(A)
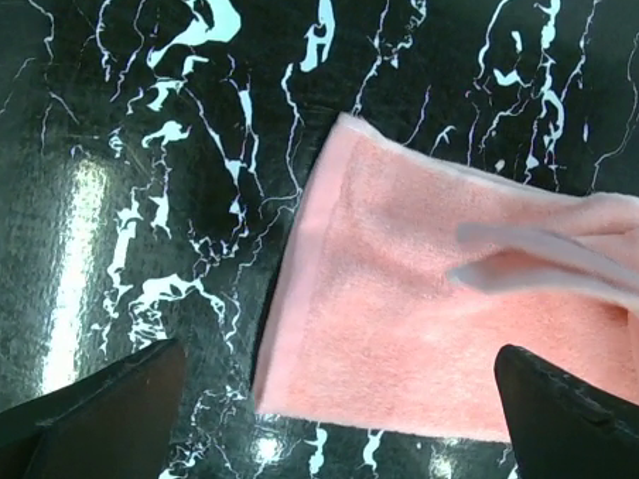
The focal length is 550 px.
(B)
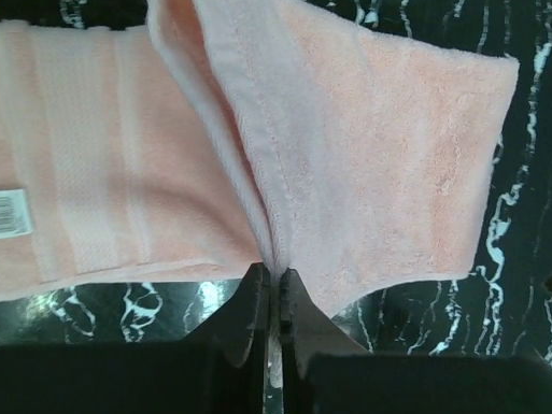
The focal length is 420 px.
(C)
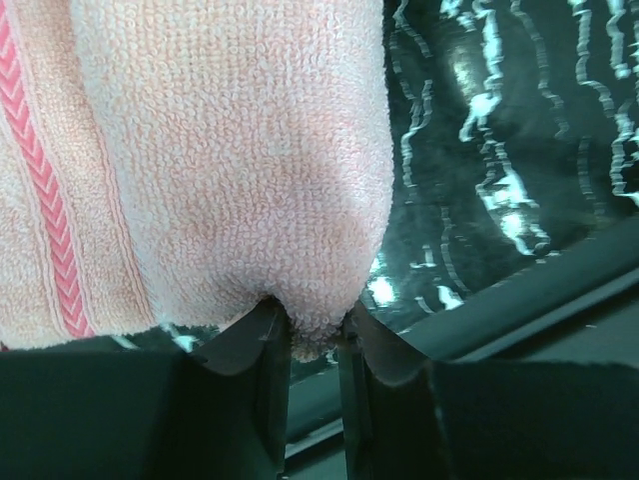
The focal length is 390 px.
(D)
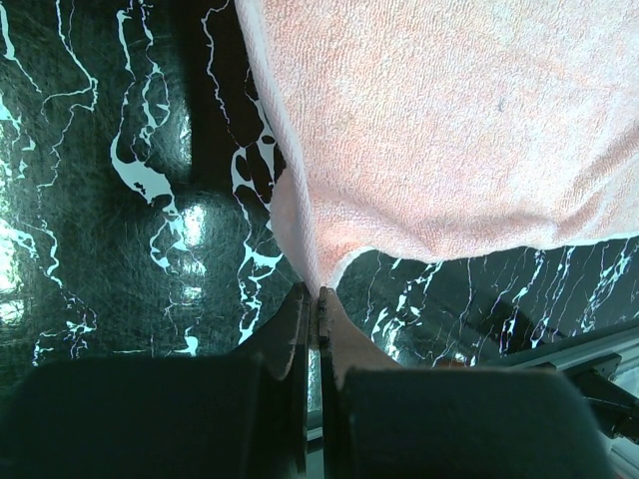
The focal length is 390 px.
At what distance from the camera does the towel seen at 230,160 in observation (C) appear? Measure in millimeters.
approx. 110 millimetres

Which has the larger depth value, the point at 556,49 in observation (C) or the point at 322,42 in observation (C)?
the point at 556,49 in observation (C)

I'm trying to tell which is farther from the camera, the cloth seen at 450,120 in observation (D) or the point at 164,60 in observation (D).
the cloth seen at 450,120 in observation (D)

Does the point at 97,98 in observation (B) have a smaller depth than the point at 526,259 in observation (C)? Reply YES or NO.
NO

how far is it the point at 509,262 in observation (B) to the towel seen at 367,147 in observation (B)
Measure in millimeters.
approx. 220 millimetres

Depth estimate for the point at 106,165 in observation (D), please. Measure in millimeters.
approx. 171 millimetres

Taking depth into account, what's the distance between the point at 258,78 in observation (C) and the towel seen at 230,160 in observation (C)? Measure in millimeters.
approx. 23 millimetres

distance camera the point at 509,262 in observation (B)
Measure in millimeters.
approx. 409 millimetres

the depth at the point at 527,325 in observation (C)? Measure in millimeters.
approx. 191 millimetres

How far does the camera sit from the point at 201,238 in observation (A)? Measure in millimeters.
approx. 286 millimetres

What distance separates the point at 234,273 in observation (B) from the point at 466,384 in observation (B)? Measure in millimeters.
approx. 283 millimetres

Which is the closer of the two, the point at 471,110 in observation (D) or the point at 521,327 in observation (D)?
the point at 471,110 in observation (D)

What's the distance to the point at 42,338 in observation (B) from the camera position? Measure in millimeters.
approx. 289 millimetres

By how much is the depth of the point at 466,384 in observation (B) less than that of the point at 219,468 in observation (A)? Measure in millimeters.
274 millimetres

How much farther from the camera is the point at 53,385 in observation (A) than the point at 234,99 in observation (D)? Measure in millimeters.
94 millimetres

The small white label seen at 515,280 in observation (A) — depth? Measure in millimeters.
approx. 304 millimetres

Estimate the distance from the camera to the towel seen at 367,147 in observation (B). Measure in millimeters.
approx. 304 millimetres

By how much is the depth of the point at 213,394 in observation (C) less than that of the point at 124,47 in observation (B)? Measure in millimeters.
215 millimetres

